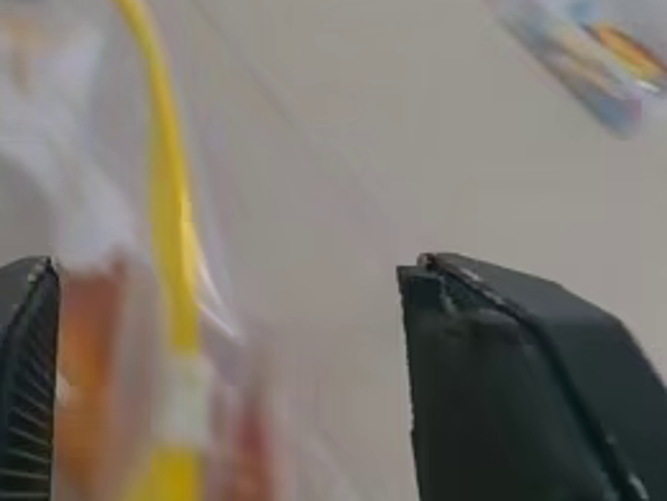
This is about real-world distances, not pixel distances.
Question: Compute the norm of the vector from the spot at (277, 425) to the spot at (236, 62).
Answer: 5.8 in.

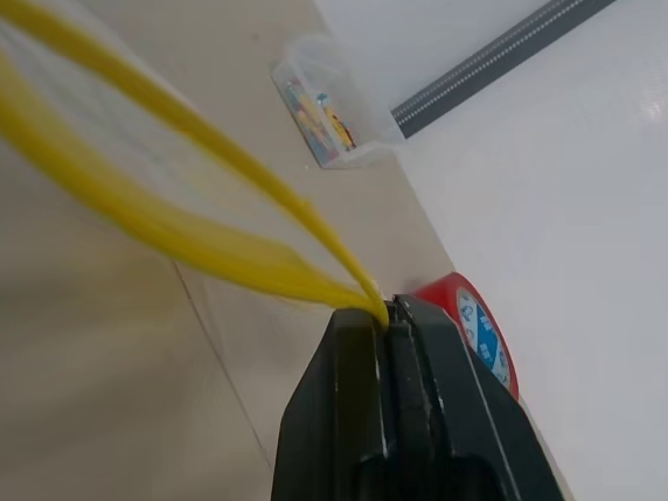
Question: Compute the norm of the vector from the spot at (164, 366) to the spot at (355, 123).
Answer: 12.3 in.

